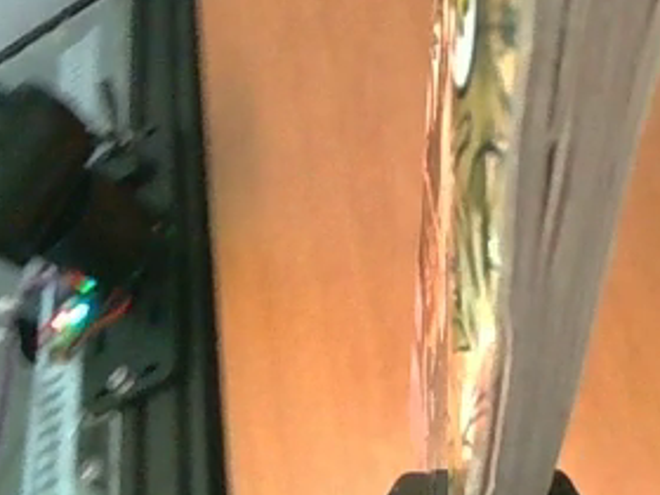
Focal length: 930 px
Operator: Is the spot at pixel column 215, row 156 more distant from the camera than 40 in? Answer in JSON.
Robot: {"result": false}
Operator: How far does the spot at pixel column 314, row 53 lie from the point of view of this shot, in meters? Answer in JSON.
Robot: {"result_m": 0.583}
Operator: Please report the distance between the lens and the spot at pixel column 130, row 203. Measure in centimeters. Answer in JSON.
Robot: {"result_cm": 55.1}
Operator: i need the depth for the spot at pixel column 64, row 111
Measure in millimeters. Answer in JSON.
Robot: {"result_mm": 502}
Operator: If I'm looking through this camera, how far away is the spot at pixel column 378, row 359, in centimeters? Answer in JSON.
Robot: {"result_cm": 44.7}
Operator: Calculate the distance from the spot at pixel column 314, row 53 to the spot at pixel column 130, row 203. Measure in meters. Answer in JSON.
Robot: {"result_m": 0.145}
